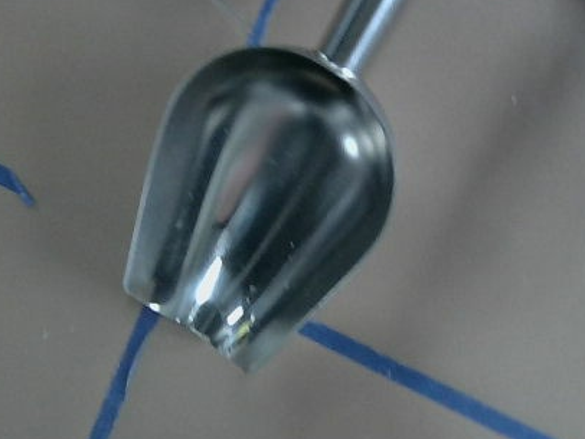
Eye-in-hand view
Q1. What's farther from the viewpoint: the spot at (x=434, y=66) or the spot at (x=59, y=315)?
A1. spot at (x=59, y=315)

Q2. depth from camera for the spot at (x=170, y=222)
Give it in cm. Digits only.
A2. 28.5

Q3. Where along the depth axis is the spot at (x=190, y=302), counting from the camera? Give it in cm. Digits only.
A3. 29.3

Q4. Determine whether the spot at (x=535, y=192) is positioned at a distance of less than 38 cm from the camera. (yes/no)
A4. yes

